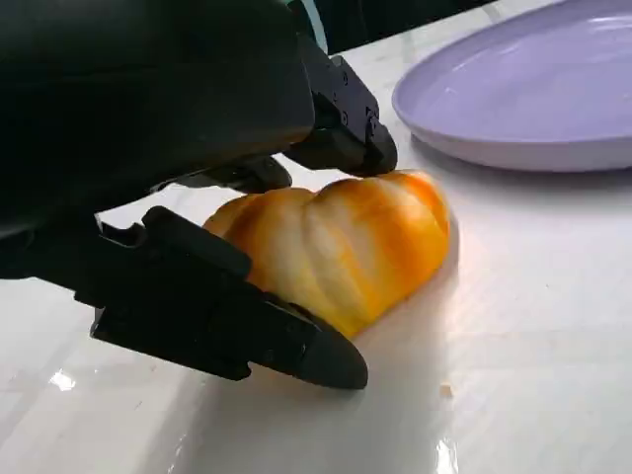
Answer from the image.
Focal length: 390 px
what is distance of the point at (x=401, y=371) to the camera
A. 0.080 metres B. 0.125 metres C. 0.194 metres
B.
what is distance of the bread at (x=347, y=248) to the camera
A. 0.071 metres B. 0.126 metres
B.
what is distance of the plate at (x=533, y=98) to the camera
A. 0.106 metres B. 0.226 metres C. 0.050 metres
B.
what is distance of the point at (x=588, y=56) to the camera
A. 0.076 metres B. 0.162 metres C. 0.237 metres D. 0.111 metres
C.
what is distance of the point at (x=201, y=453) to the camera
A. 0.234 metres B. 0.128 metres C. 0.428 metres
B.
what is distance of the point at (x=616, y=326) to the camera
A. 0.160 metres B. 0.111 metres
B.
